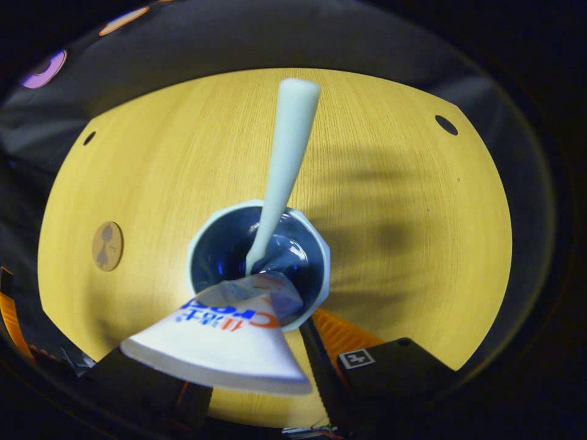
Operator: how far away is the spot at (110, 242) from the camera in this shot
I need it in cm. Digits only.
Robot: 18.6
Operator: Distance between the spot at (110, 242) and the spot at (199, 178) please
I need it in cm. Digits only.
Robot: 17.6
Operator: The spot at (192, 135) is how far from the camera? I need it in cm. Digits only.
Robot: 23.6
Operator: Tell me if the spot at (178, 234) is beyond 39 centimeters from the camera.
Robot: no
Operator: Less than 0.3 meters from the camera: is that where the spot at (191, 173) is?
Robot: yes
